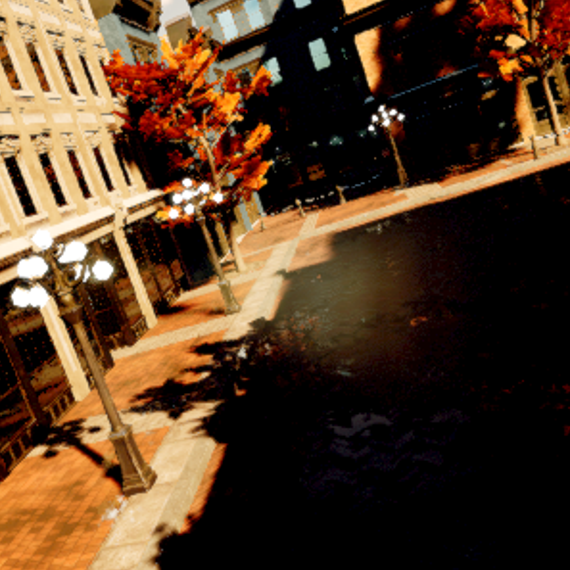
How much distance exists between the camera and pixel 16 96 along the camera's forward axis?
13836mm

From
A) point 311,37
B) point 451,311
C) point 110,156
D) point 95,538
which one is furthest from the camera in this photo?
point 311,37

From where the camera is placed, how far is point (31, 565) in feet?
23.1

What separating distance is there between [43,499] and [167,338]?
285 inches

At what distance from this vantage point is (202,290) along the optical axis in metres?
20.6

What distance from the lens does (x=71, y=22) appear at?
18184 millimetres

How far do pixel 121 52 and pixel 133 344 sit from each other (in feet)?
36.3

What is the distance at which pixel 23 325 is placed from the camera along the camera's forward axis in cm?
1160

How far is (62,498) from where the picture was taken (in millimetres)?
8544

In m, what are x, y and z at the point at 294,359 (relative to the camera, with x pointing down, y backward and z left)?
(1.39, -11.69, -0.08)

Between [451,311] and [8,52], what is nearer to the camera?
[451,311]

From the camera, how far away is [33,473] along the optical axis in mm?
9738

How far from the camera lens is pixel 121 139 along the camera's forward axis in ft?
64.6

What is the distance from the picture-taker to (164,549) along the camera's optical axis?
664cm

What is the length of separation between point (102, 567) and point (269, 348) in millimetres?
6681

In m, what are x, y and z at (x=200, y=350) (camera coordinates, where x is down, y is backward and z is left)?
(1.47, -13.79, 1.99)

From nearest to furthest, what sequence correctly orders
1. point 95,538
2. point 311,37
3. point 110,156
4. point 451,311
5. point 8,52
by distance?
point 95,538 < point 451,311 < point 8,52 < point 110,156 < point 311,37

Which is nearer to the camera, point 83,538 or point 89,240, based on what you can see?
point 83,538

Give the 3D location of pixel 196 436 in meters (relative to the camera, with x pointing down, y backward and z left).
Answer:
(2.29, -9.24, 1.39)

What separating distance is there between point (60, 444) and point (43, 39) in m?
11.3

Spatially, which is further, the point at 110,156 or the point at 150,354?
the point at 110,156

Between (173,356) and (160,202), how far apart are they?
344 inches

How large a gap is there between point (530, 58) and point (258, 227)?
14.7 metres
